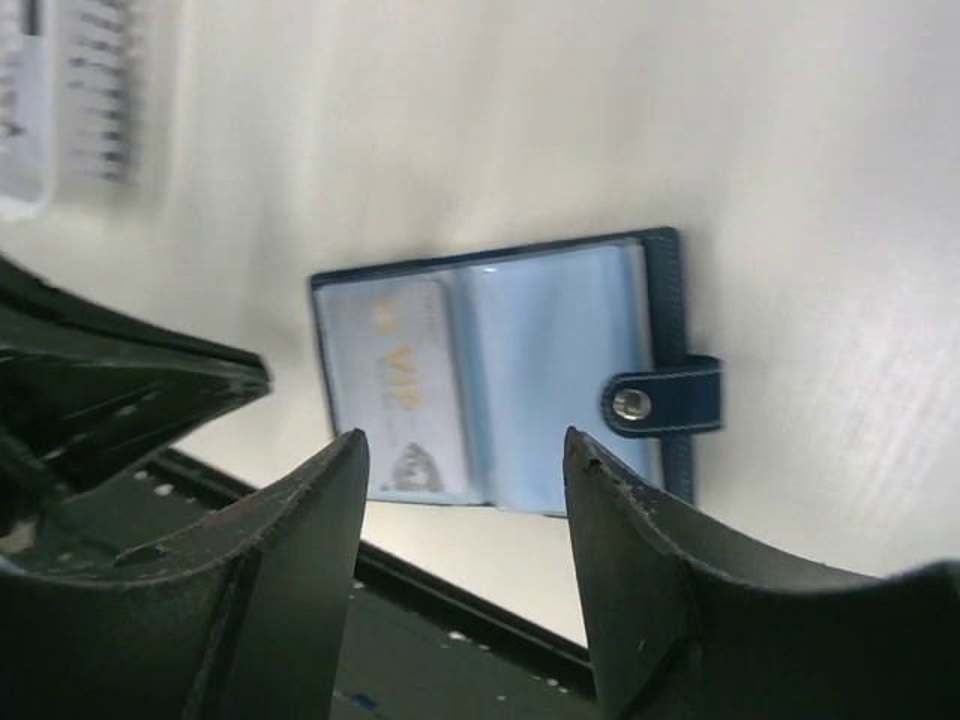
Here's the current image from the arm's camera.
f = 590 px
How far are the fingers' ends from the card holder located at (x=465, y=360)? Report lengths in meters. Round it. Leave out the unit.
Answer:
0.08
